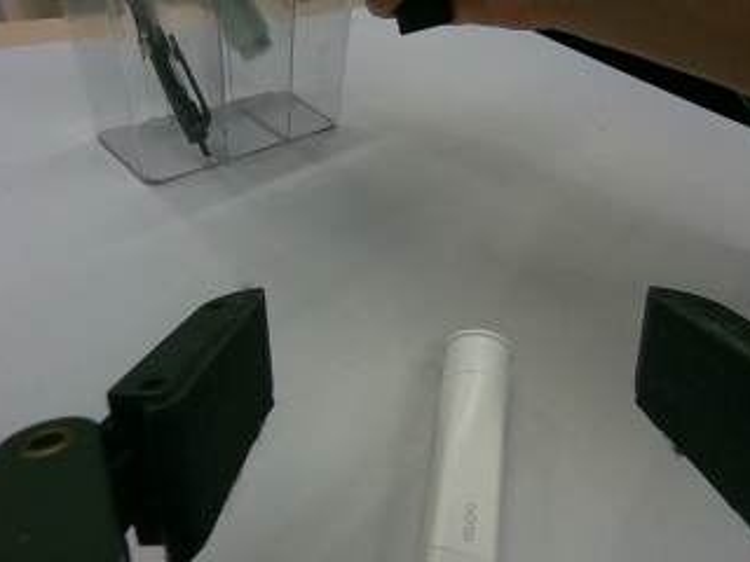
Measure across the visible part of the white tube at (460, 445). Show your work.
Real size ~ 2.1 cm
Opposite edges: (437, 444), (503, 448)
Size in the image = sqrt((503 - 437)**2 + (448 - 444)**2) = 66 px
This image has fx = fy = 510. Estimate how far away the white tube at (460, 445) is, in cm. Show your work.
Distance from the camera = focal length * real size / size in the image = 510 * 2.1 / 66 = 16.2 cm
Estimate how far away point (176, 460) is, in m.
0.063
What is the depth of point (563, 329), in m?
0.231
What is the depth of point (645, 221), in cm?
31.6
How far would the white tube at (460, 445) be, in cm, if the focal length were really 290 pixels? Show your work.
Distance from the camera = focal length * real size / size in the image = 290 * 2.1 / 66 = 9.2 cm
